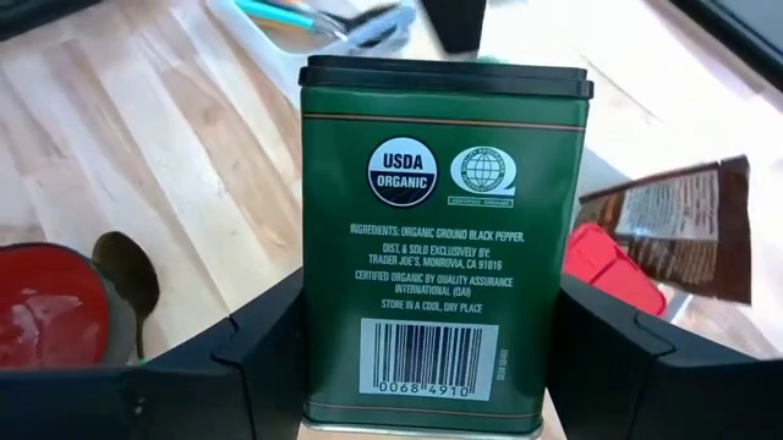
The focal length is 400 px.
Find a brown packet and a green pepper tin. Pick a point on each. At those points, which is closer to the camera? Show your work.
Brown packet: pixel (673, 214), depth ≈ 24.6 cm
Green pepper tin: pixel (442, 141), depth ≈ 7.4 cm
Comparison: 7.4 < 24.6
Closer to the camera: green pepper tin
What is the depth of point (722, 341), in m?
0.299
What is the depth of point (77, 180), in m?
0.325
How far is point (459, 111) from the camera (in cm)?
7.3
